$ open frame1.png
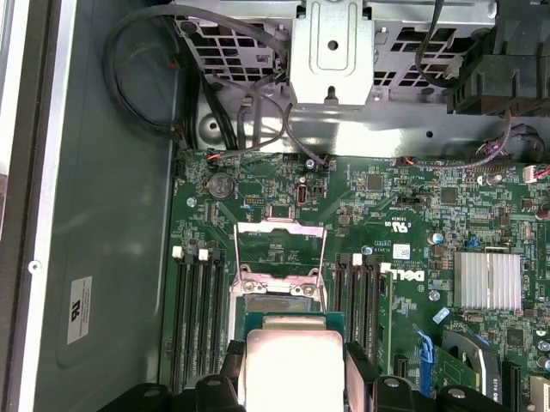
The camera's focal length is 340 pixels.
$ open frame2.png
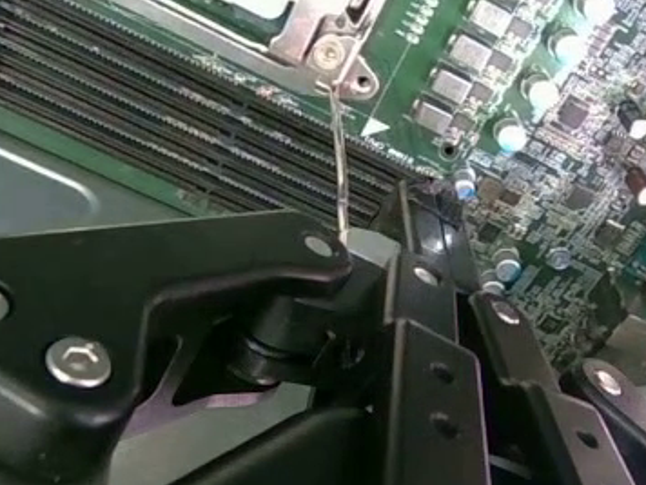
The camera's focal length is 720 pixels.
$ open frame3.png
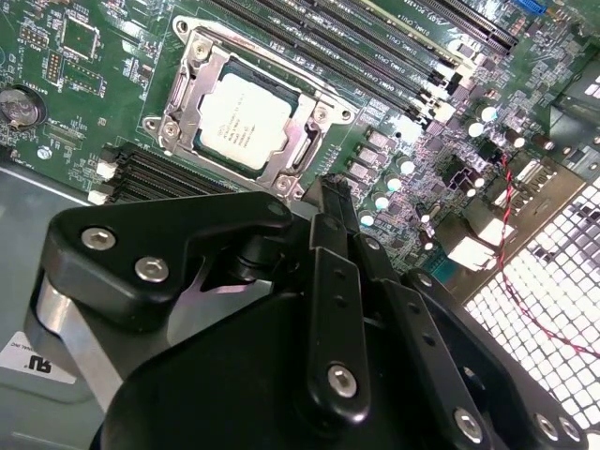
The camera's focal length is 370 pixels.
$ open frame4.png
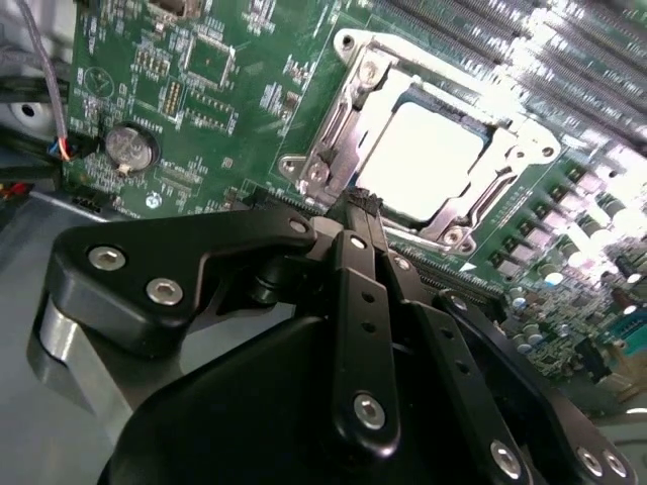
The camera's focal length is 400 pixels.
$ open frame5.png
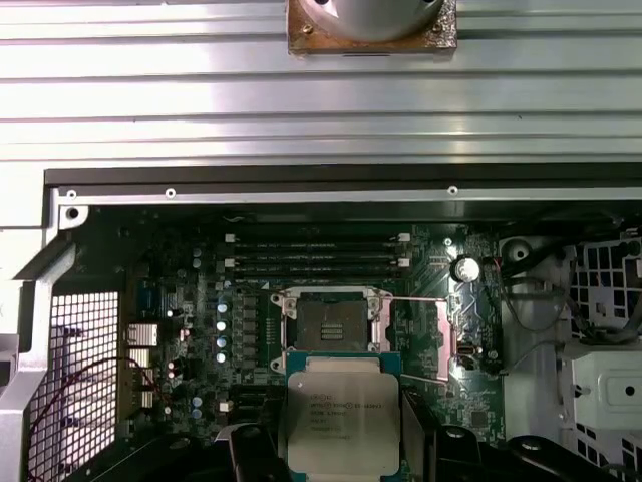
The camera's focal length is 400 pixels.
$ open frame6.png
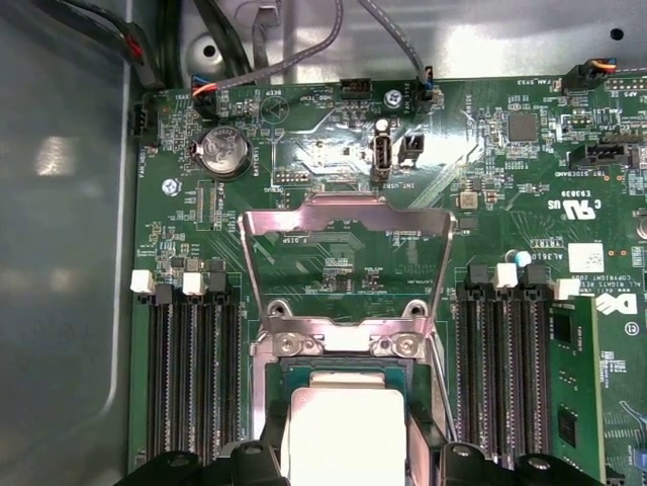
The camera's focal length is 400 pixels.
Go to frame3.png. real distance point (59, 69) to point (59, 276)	17.6cm
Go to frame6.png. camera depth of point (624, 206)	15.7cm
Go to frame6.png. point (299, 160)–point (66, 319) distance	10.4cm
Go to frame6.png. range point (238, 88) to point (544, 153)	13.1cm
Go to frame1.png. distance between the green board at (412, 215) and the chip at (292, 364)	17.1cm
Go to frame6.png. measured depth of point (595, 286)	15.5cm
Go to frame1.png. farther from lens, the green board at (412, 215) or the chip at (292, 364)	The green board
